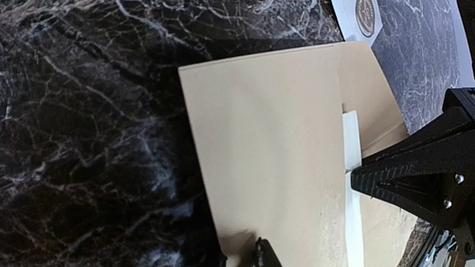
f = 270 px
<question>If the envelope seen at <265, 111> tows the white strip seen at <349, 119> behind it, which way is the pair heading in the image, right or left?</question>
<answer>left</answer>
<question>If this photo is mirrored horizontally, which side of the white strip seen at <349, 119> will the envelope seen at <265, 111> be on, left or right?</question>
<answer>right</answer>
